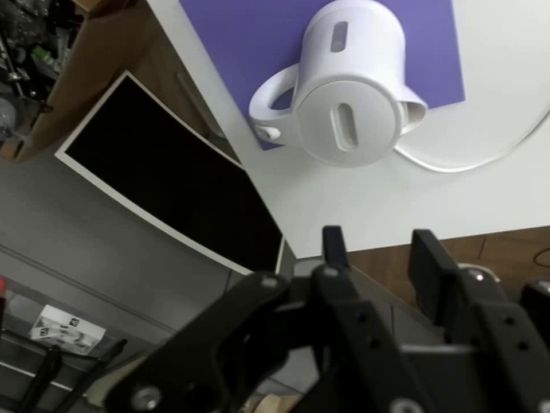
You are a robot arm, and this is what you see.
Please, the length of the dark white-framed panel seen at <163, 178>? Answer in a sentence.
At its longest, the dark white-framed panel seen at <163, 178> measures roughly 29 inches.
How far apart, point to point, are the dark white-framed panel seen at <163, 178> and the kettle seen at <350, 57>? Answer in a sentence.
The direct distance between the dark white-framed panel seen at <163, 178> and the kettle seen at <350, 57> works out to 38 inches.
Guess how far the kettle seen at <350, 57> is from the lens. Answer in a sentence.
The image puts the kettle seen at <350, 57> at a depth of 16 inches.
